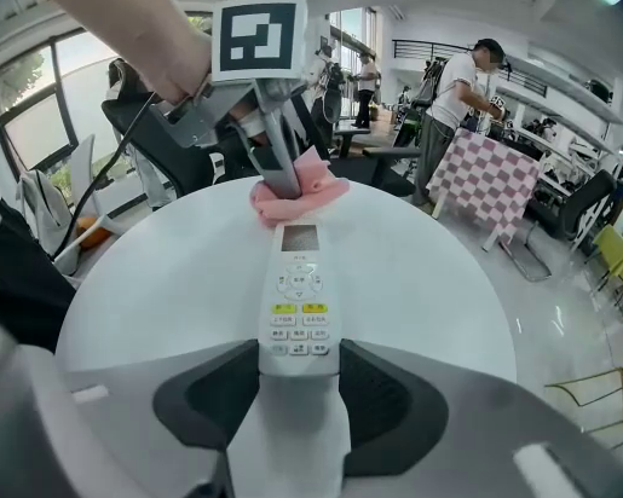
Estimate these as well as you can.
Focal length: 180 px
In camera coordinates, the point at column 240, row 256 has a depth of 195 mm.
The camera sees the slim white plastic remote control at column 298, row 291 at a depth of 119 mm.
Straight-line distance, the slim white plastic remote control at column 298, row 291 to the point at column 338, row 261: 79 mm.
